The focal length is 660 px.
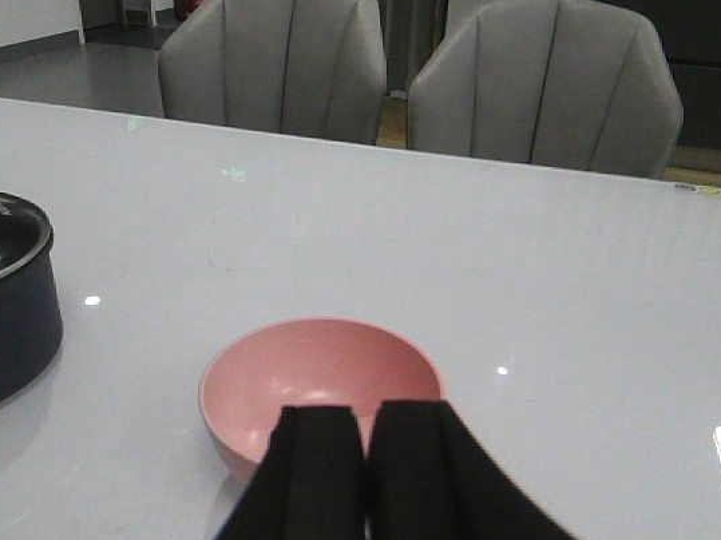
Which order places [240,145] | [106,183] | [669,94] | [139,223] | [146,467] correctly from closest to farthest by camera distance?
[146,467], [139,223], [106,183], [240,145], [669,94]

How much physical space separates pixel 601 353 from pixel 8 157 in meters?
0.712

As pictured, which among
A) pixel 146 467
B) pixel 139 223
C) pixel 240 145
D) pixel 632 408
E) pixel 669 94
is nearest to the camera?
pixel 146 467

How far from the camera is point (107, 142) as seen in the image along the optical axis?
0.868 meters

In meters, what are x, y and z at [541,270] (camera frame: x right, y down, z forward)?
(0.169, 0.001, 0.619)

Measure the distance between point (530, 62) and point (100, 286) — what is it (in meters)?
0.991

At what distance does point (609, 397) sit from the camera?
0.459 meters

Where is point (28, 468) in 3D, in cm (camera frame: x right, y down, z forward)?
(-18.8, 11.3, 37.3)

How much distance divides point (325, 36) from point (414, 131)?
30.2cm

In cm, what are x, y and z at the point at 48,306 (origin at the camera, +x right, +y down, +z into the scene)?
(-20.7, 2.4, 43.8)

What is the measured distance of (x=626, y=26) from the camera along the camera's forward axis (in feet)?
3.949

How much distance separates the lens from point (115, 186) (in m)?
0.744

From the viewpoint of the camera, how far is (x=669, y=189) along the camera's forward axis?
81.8 cm

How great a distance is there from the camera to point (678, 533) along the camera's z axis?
14.19 inches

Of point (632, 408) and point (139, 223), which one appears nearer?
point (632, 408)

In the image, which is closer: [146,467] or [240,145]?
[146,467]

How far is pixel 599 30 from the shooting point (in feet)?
3.999

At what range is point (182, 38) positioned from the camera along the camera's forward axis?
1.354 meters

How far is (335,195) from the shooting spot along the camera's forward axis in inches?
29.65

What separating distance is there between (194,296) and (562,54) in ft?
3.200

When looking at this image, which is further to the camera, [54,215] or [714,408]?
[54,215]

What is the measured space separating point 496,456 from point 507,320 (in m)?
0.159

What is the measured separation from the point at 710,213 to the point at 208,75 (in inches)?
40.24
